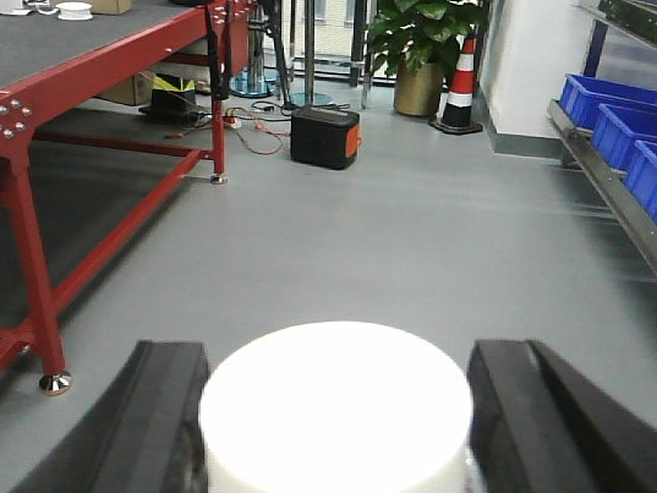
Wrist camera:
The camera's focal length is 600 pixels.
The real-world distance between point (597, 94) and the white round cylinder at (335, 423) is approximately 2.7 m.
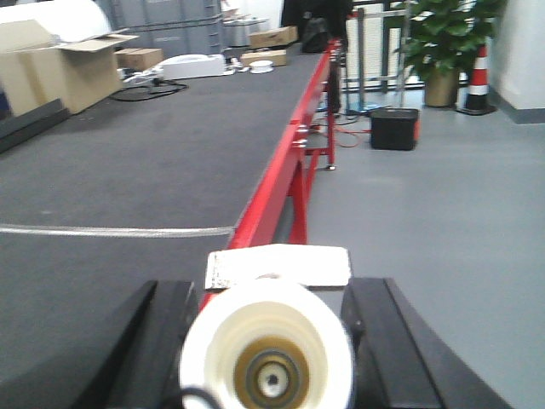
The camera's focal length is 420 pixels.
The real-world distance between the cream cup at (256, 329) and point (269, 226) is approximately 0.8 m.
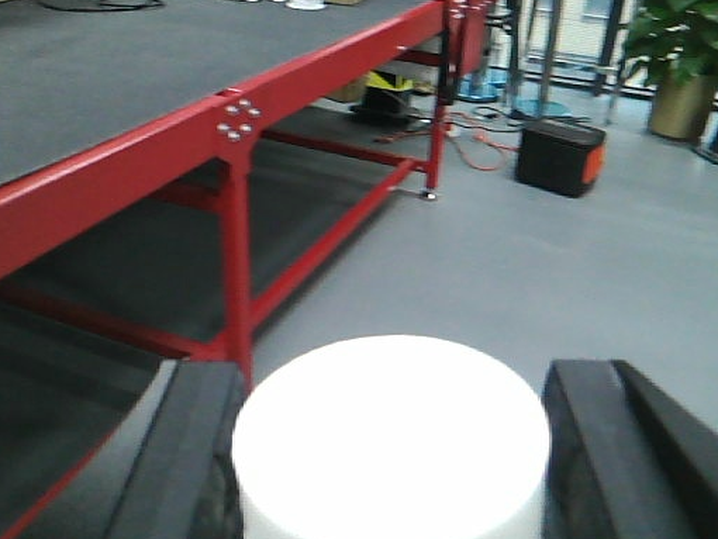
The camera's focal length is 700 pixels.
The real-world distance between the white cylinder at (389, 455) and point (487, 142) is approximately 3.2 m.
